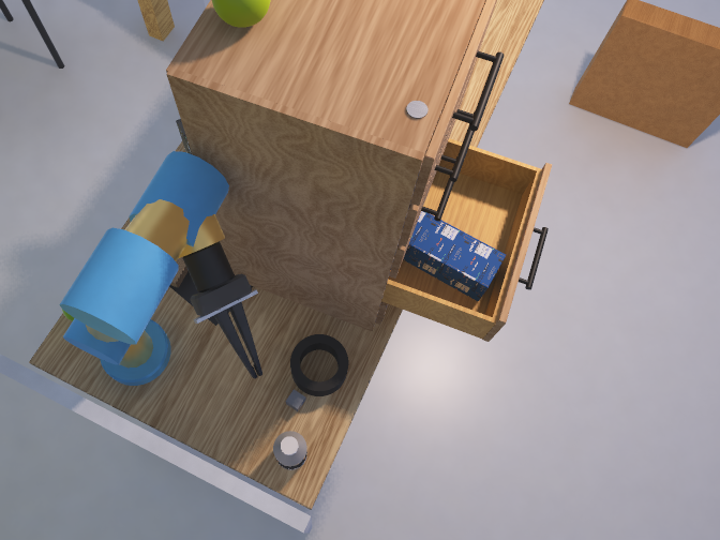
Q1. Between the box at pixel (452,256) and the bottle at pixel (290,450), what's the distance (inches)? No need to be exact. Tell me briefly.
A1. My estimate is 17 inches.

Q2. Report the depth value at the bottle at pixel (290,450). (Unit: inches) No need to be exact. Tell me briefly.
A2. Roughly 41 inches.

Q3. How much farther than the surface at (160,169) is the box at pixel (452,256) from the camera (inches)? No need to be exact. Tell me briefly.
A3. The box at pixel (452,256) is farther by 10 inches.

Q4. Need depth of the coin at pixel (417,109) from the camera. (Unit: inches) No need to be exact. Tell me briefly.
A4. 28 inches.

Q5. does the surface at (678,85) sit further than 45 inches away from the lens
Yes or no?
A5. Yes

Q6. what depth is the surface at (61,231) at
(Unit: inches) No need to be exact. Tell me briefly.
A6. Its depth is about 90 inches.

